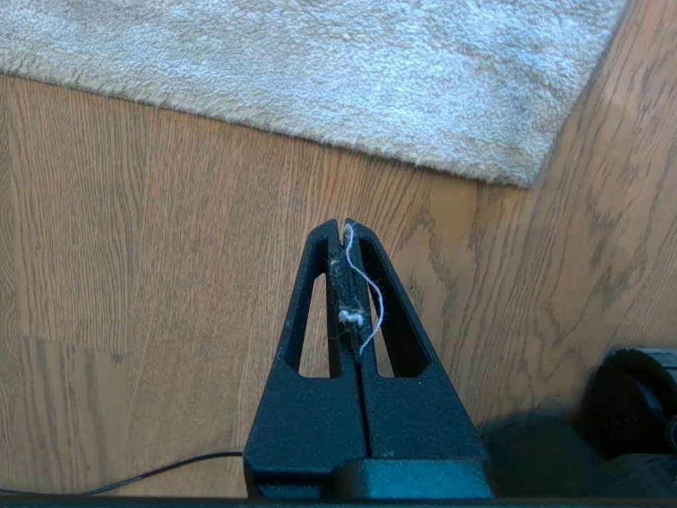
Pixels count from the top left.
how far away is the point at (61, 310) from the camera in this shot
Answer: 48.4 centimeters
Estimate the distance that separates the point at (61, 310) and the point at (397, 20).
Answer: 44.7 centimeters
Is the point at (397, 20) nearer the camera than the point at (261, 227), or is it the reverse?
Answer: the point at (397, 20)
From the camera, how far is the point at (141, 454)?
Answer: 56.7 centimeters
Please compare the point at (19, 458) and the point at (194, 276) and say which is nearer to the camera.
Answer: the point at (194, 276)
i need the depth for the point at (25, 56)
Answer: 37.3 centimeters
What is the Euclidean distance between the point at (19, 458) and the point at (194, 276)?
Answer: 38.0 centimeters
